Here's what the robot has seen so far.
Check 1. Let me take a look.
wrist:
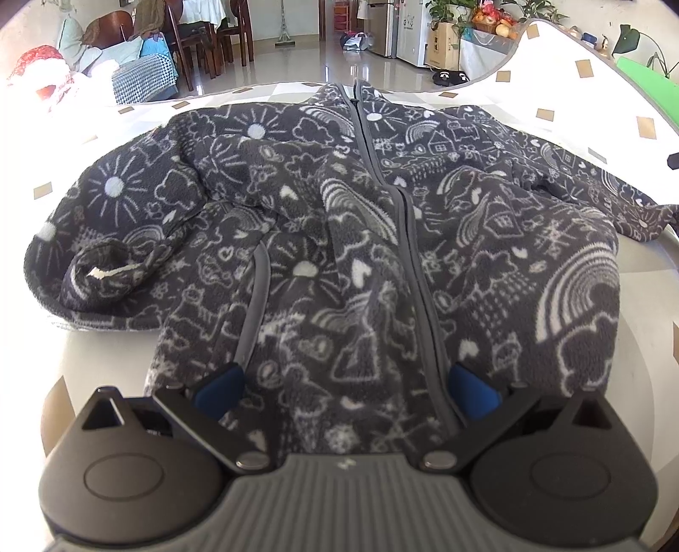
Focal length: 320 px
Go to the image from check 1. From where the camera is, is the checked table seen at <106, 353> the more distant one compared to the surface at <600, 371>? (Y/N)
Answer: Y
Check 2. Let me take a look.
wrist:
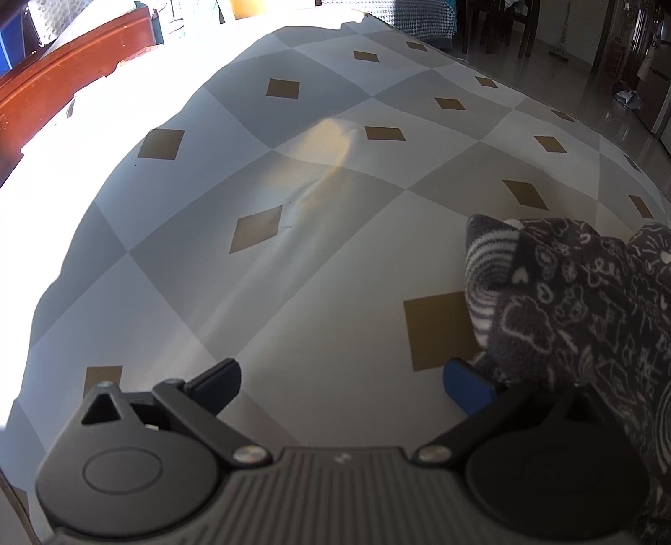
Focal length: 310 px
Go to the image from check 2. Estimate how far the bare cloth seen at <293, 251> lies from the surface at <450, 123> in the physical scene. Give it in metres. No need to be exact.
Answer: 0.31
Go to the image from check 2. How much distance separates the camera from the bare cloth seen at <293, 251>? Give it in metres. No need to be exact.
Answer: 0.21
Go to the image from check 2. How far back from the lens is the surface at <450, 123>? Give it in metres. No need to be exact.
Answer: 0.36
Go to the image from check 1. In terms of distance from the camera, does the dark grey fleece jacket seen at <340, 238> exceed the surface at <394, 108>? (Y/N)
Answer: N
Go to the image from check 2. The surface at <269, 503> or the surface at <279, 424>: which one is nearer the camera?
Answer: surface at <269, 503>
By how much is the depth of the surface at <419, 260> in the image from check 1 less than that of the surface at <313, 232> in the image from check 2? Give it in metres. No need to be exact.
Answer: 0.03
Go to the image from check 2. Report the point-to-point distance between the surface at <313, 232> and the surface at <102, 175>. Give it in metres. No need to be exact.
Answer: 0.24
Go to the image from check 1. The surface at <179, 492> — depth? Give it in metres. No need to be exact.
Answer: 0.05
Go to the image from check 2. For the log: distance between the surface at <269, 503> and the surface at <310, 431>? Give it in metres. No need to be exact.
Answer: 0.10
